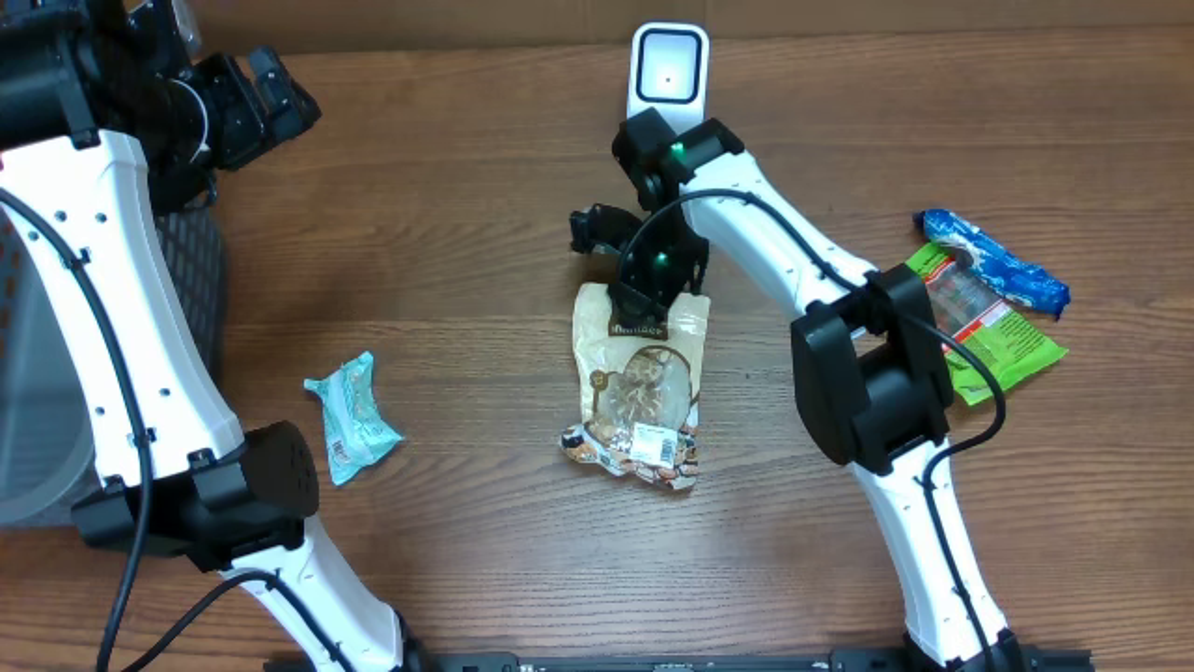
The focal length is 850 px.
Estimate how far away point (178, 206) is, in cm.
63.0
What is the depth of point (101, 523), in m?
0.439
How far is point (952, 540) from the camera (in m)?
0.631
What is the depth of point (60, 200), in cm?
42.2
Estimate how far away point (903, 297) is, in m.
0.561
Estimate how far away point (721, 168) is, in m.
0.678
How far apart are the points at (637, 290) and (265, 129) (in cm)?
38.2
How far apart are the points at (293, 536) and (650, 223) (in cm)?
44.9
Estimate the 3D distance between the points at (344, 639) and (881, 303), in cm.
45.7
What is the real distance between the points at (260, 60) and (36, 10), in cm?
15.7
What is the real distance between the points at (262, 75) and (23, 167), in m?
0.214
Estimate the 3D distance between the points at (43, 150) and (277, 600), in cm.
31.6
